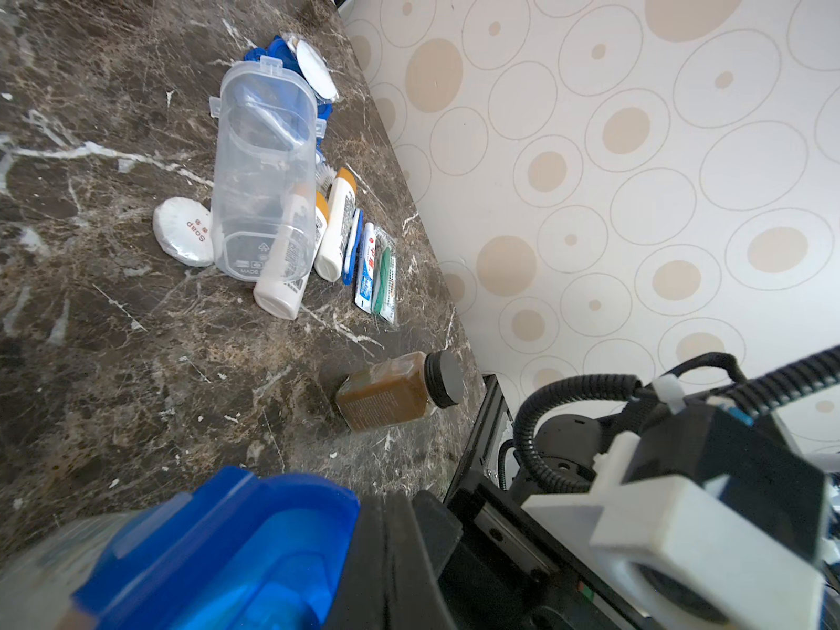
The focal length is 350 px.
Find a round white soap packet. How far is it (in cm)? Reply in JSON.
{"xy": [182, 219], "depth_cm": 23.6}
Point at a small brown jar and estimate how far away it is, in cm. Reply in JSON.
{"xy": [399, 390], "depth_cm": 28.5}
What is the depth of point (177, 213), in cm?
23.5
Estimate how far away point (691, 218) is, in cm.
51.8
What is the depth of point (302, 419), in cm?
28.3
